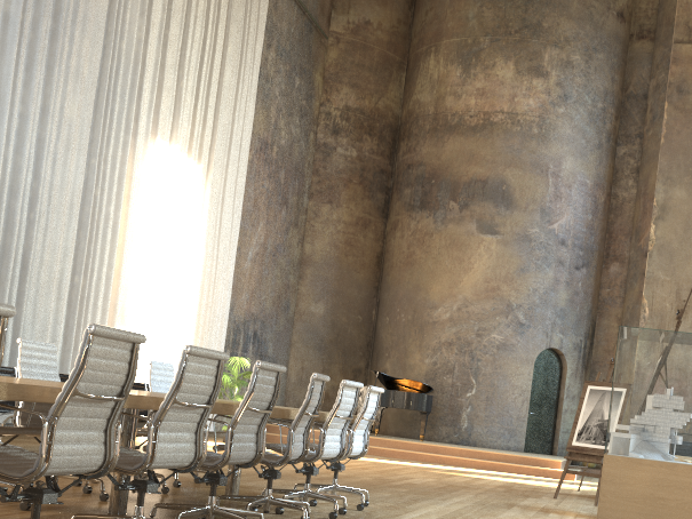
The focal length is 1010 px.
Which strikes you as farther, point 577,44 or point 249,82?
point 577,44

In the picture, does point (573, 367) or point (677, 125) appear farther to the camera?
point (573, 367)

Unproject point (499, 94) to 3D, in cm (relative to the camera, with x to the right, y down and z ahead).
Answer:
(325, -345, 2166)

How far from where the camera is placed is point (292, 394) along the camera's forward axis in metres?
22.1

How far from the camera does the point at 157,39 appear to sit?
15323 millimetres

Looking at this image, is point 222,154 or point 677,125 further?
point 222,154

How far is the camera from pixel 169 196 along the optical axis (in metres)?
15.8

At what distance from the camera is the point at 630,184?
22.5 metres

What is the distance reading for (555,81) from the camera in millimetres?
21658

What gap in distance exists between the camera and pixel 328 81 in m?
23.1

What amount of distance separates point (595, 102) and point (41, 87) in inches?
512

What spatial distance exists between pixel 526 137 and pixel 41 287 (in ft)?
38.8

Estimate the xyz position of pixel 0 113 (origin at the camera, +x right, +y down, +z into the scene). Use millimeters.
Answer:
(-3792, -1567, 11881)

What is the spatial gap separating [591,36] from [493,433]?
8807mm

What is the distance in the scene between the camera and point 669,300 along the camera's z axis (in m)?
13.7

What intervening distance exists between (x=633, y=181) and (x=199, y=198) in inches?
410

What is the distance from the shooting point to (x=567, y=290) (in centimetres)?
2134

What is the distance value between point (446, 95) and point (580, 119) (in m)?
2.92

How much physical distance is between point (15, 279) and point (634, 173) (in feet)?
48.3

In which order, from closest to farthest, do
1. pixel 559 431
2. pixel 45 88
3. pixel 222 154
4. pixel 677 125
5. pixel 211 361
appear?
pixel 211 361 < pixel 45 88 < pixel 677 125 < pixel 222 154 < pixel 559 431

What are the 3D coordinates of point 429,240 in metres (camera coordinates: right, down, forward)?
(1.80, -0.40, 21.78)

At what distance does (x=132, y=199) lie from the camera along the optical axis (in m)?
14.7

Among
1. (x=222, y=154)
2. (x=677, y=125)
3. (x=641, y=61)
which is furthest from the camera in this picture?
(x=641, y=61)
